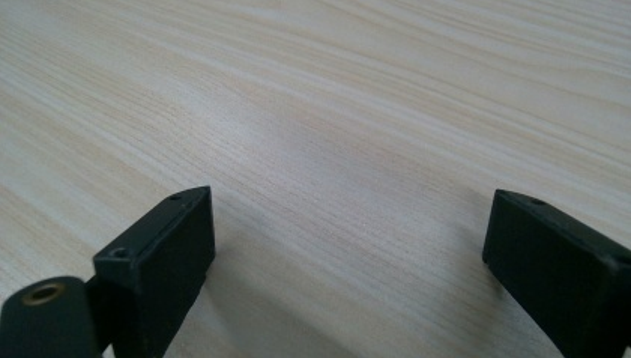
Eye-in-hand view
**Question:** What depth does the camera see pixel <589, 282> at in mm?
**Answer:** approx. 60 mm

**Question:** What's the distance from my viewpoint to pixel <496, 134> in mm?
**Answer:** approx. 126 mm

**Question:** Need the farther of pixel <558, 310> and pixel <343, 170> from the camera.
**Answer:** pixel <343, 170>

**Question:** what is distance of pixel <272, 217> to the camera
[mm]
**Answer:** approx. 110 mm

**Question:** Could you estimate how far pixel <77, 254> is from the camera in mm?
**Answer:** approx. 103 mm

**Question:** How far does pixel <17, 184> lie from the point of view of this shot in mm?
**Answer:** approx. 115 mm

